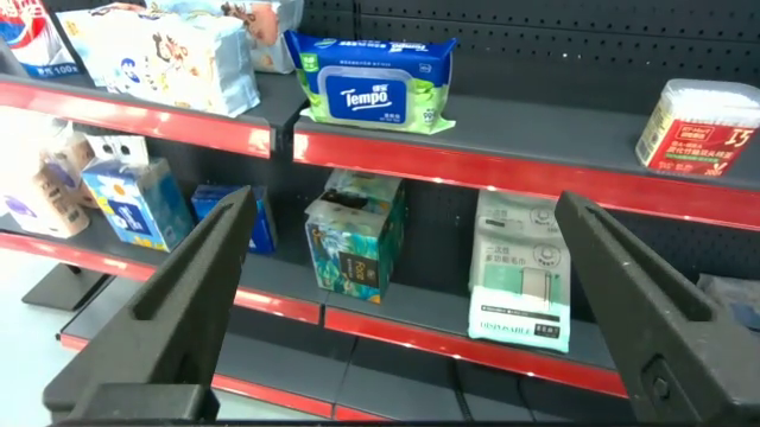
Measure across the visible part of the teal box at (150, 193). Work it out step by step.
True size ≈ 15.5 cm
Endpoints: (108, 219), (174, 180)
Apparent size = √((174 − 108)² + (219 − 180)²) = 77 px
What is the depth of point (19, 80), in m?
0.555
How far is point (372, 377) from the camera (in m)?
0.973
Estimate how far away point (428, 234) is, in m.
0.886
